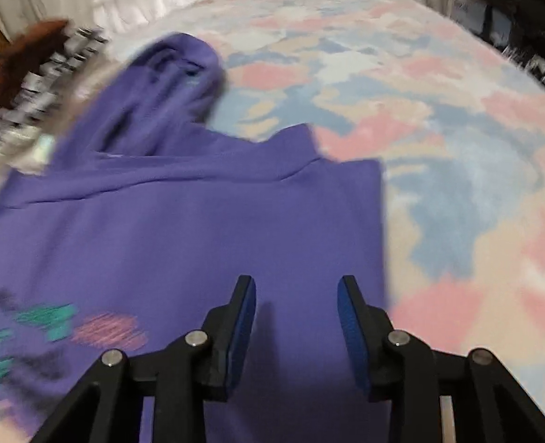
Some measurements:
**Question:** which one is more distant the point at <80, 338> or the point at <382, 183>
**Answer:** the point at <382, 183>

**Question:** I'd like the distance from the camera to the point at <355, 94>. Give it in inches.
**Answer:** 12.0 inches

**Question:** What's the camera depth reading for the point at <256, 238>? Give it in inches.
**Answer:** 7.3 inches

